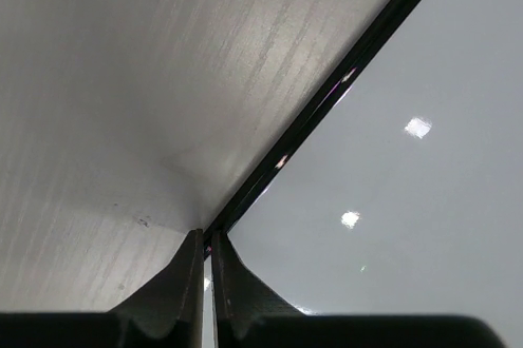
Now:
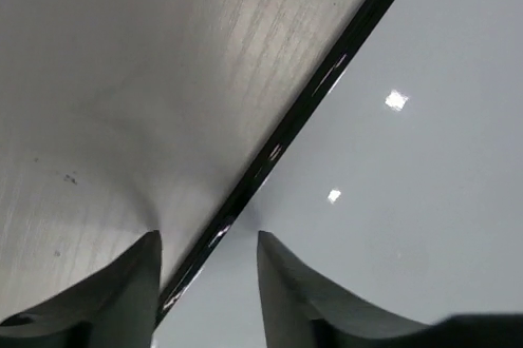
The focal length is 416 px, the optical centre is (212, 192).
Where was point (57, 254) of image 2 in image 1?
[122, 287]
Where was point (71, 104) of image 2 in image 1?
[153, 159]
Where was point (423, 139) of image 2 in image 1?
[468, 197]
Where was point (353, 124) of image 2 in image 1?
[405, 183]
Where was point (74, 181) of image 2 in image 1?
[146, 224]
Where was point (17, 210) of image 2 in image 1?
[92, 247]
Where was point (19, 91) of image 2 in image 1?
[109, 146]
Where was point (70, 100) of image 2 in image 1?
[153, 155]
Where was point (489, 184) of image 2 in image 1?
out of view
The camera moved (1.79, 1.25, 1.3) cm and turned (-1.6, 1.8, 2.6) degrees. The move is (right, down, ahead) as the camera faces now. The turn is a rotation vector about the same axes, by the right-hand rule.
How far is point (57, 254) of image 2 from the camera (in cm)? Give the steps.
Same point in image 1: (122, 287)
Lens distortion: small
Without the rotation = (122, 287) rotated by (1.6, -1.8, -2.6) degrees = (113, 280)
Disparity in x = 113 - 57 = 56 px
Pixels from centre = 113 - 212 = -99 px
Depth = (focal length · move right - pixels from centre · move ahead) / disparity = (416 · 1.79 - (-99) · 1.3) / 56 = (744.64 - (-128.7)) / 56 = 873.34 / 56 = 15.6 cm
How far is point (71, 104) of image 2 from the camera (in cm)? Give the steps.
Same point in image 1: (153, 159)
Lens distortion: small
Without the rotation = (153, 159) rotated by (1.6, -1.8, -2.6) degrees = (138, 150)
Disparity in x = 138 - 71 = 67 px
Pixels from centre = 138 - 212 = -74 px
Depth = (focal length · move right - pixels from centre · move ahead) / disparity = (416 · 1.79 - (-74) · 1.3) / 67 = (744.64 - (-96.2)) / 67 = 840.84 / 67 = 12.5 cm
